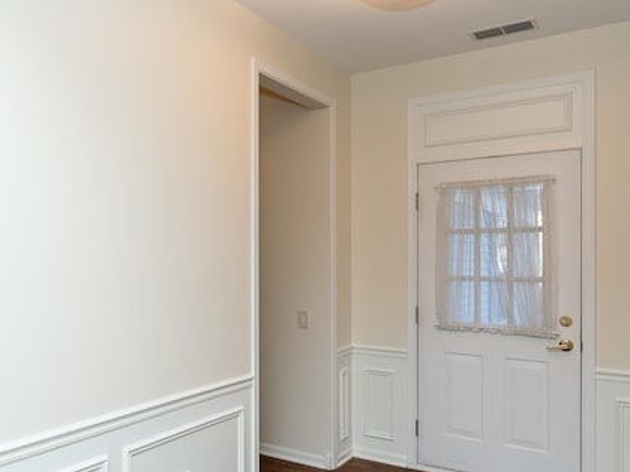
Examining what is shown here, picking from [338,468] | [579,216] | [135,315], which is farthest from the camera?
[338,468]

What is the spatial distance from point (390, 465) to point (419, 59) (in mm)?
2746

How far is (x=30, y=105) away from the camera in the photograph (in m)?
1.91

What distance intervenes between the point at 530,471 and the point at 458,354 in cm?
81

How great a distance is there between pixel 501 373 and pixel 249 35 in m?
2.45

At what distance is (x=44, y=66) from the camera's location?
1.96 metres

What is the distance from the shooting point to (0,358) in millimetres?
1783

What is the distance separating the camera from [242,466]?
9.03 ft

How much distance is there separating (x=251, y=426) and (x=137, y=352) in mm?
891

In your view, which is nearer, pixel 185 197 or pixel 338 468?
pixel 185 197

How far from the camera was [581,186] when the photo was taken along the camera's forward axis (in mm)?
2970

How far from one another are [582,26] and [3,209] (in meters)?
2.98

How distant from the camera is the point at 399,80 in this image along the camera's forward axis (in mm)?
3639

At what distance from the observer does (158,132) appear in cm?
236

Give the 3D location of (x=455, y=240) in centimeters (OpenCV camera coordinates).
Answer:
(90, 3, 334)

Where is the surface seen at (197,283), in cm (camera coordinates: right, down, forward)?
(-55, 23, 253)

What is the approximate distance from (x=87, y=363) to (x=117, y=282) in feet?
1.08

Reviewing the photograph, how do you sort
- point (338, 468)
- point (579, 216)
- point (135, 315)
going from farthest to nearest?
point (338, 468), point (579, 216), point (135, 315)

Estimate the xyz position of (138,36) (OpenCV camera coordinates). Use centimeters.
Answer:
(-73, -83, 230)

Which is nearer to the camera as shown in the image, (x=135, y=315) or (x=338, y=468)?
(x=135, y=315)

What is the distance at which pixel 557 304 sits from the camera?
2996mm

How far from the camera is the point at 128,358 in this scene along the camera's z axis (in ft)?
7.22

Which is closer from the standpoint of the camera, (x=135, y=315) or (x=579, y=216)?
(x=135, y=315)
